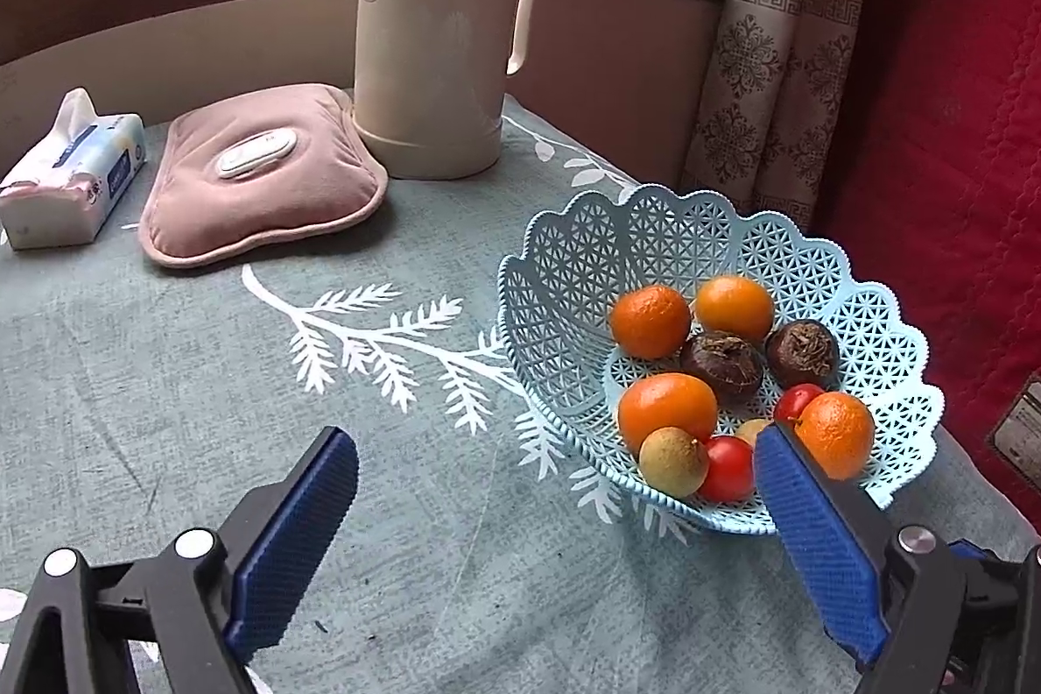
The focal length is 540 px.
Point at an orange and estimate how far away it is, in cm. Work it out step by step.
Position in the image: (659, 400)
Opposite edges: (617, 419), (716, 400)
Size in the image = √((716 - 617)² + (419 - 400)²) = 101 px
True size ≈ 4.2 cm
Depth = focal length · true size / size in the image = 540 · 4.2 / 101 = 22.5 cm
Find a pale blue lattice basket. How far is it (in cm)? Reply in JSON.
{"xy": [596, 250], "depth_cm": 29.6}
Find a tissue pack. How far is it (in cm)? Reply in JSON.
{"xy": [101, 151], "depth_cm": 28.8}
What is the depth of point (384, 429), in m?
0.219
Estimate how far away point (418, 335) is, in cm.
26.8
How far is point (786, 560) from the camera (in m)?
0.190
